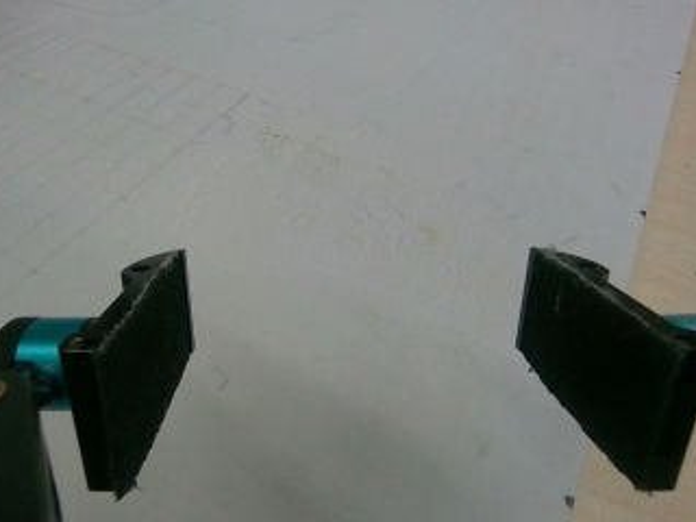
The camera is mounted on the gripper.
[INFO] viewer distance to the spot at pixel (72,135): 9.1 inches
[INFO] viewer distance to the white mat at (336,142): 9.1 inches
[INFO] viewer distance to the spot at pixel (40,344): 2.8 inches
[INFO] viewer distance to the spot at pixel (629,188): 8.5 inches
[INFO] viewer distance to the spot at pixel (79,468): 5.1 inches
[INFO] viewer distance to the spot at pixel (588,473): 5.5 inches
